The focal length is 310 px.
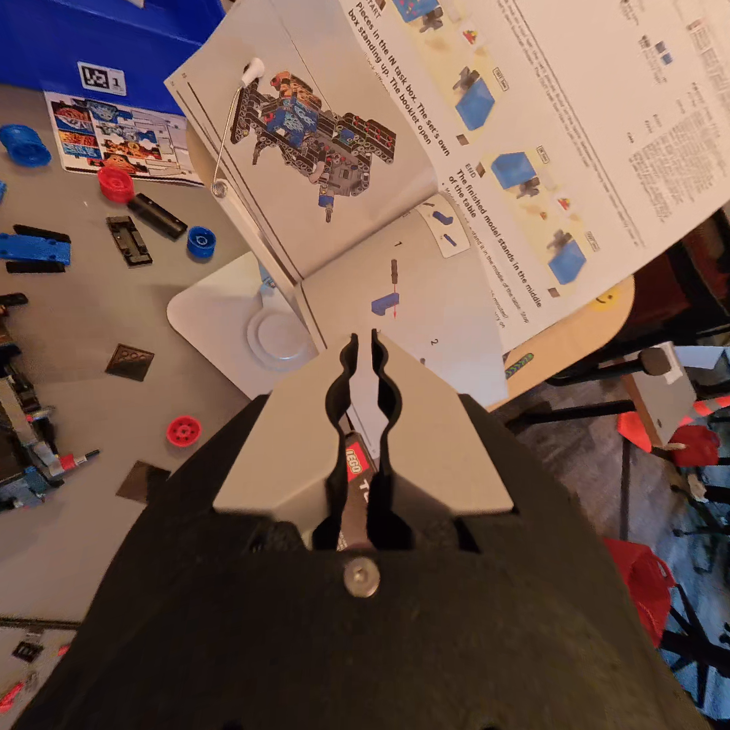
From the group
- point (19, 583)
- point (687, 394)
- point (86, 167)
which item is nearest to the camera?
point (19, 583)

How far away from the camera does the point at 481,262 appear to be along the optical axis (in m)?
0.225

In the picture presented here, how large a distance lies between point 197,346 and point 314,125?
25.8cm

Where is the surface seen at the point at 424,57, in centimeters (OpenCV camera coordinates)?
(4.2, -21.8, 21.7)

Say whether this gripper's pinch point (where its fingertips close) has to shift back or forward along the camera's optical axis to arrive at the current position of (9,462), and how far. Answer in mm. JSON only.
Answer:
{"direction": "forward", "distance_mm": 46}

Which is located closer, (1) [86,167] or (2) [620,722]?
(2) [620,722]

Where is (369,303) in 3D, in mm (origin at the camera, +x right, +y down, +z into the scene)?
(3, -44, 220)

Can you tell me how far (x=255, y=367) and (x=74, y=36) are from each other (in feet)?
1.223

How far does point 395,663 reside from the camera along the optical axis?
0.041 meters

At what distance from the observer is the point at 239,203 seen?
230mm

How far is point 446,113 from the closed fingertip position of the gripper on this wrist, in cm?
19.1

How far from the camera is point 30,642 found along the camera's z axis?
238 millimetres

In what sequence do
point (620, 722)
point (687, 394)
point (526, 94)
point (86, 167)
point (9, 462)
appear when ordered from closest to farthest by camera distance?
point (620, 722), point (9, 462), point (526, 94), point (86, 167), point (687, 394)

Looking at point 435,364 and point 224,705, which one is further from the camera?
point 435,364

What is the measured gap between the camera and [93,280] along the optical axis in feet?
1.057

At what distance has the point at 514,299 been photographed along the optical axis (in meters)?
0.241

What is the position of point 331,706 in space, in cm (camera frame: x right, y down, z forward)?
(-0.4, 4.2, 3.8)

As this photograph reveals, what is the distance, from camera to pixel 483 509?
64 mm

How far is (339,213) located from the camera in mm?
224

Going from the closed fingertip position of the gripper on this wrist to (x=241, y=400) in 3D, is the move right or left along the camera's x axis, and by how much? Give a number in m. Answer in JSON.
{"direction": "left", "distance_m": 0.150}

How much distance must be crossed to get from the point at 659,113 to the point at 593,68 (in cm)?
6.3

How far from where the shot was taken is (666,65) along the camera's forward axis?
0.231 metres

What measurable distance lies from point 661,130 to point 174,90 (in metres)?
0.369

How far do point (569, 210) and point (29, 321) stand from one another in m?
0.476

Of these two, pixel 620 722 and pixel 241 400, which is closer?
pixel 620 722

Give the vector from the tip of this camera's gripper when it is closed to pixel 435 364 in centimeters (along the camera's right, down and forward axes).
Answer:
(5.4, 1.5, 8.5)

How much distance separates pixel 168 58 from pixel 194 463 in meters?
0.501
